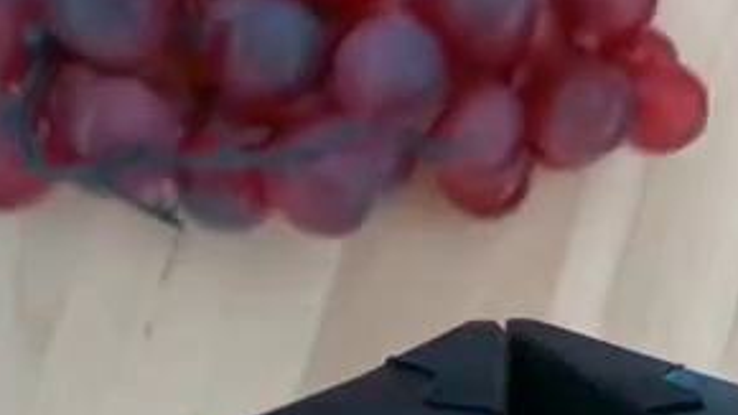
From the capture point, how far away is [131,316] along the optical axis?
0.16 m

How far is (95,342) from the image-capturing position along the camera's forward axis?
0.516ft

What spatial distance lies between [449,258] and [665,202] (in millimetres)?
54

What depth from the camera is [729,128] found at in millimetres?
190

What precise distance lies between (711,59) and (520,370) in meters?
0.13

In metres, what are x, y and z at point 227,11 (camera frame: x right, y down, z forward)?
(-0.022, -0.030, 0.130)

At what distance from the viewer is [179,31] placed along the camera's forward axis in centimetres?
13.2

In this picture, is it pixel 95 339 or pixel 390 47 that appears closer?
pixel 390 47

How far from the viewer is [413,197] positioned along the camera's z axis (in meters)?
0.17

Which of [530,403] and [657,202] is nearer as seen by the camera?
[530,403]

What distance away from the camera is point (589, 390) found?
76 millimetres

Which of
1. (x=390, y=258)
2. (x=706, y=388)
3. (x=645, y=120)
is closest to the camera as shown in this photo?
(x=706, y=388)

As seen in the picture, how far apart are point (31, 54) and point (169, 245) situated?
1.79 inches

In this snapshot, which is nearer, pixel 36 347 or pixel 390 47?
pixel 390 47

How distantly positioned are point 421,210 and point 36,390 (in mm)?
81

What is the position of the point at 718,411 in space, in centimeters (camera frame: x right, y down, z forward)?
(2.9, 1.7, 6.6)

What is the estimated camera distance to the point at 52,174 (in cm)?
12.9

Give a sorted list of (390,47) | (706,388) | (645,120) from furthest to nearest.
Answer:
1. (645,120)
2. (390,47)
3. (706,388)

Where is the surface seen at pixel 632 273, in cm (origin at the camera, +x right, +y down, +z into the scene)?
(6.0, 1.5, 18.2)

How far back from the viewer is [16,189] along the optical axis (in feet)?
0.44

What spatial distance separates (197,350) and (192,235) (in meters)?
0.02

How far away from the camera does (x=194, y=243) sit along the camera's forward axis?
0.16m
